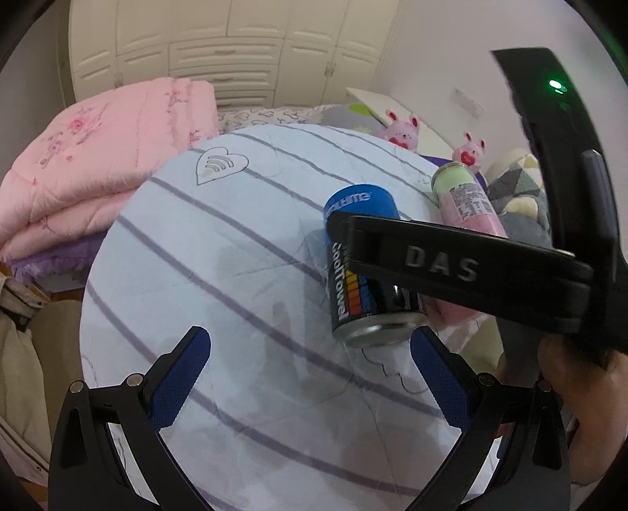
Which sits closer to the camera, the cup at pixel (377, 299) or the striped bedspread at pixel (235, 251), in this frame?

The cup.

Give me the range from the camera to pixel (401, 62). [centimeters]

Approx. 121.6 cm.

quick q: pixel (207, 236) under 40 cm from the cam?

Yes.

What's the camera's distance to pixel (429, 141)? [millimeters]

Approx. 1031 mm.

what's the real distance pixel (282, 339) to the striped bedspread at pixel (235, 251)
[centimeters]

Approx. 7.9 cm.

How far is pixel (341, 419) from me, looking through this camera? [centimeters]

Approx. 13.4 cm.

